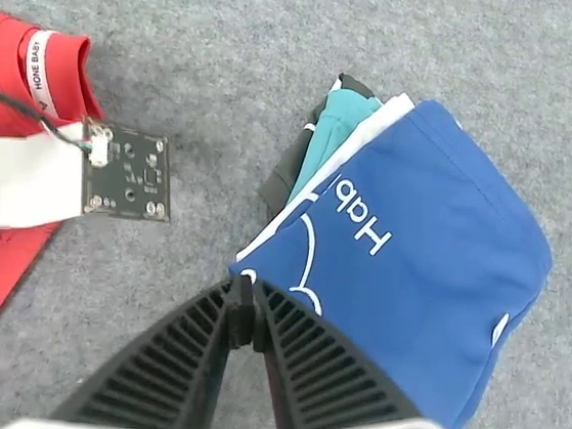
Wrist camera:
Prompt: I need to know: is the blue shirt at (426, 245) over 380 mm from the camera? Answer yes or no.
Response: No.

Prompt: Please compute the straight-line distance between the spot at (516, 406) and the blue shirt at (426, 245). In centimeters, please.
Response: That's roughly 19.4 cm.

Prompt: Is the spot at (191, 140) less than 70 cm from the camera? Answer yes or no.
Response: Yes.

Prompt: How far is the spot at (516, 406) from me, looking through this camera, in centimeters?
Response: Looks like 38.0 cm.

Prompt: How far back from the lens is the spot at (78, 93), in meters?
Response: The depth is 0.267 m.

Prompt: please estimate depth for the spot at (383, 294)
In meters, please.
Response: About 0.277 m from the camera.

